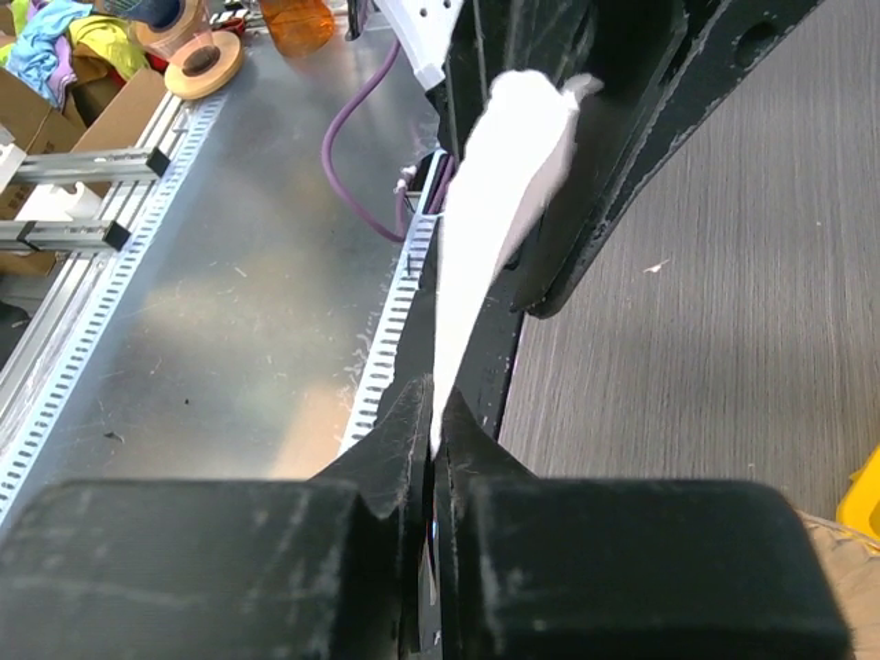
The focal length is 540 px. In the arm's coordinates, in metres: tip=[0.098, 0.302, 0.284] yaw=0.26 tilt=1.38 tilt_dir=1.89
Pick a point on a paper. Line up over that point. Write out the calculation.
Paper: at (520, 143)
Spot straight below the gripper: (540, 532)
Error right in the picture ~ 0.033 m, ignoring height (the point only appears left of the landing spot because of the viewpoint)
Error up in the picture ~ 0.039 m
Picture right, in the arm's axes = (cos(yaw), sin(yaw)) = (cos(0.26), sin(0.26)) = (0.966, 0.257)
Picture up, in the arm's axes = (-sin(yaw), cos(yaw)) = (-0.257, 0.966)
Move = error right * picture right + error up * picture up = 0.033 * (0.966, 0.257) + 0.039 * (-0.257, 0.966) = (0.022, 0.046) m
Target = tip + move = (0.098, 0.302) + (0.022, 0.046) = (0.120, 0.348) m
Length of the move = sqrt(0.022**2 + 0.046**2) = 0.051 m
Lined up to begin with (within 0.02 m)? 0.051 >= 0.02, so no
